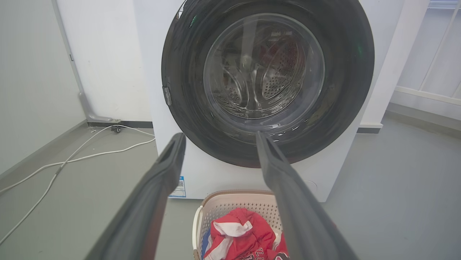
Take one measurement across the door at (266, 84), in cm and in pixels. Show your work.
Physical size ~ 48.8 cm
Endpoints: (162, 84), (370, 84)
Apparent size = 370 - 162 = 208 px
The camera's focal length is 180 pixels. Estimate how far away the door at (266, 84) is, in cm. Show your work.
Distance = focal length * physical size / apparent size = 180 * 48.8 / 208 = 42.2 cm
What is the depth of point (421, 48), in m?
1.288
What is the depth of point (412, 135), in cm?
118.5
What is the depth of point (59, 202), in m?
0.672
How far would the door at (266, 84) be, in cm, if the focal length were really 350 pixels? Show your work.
Distance = focal length * physical size / apparent size = 350 * 48.8 / 208 = 82.1 cm
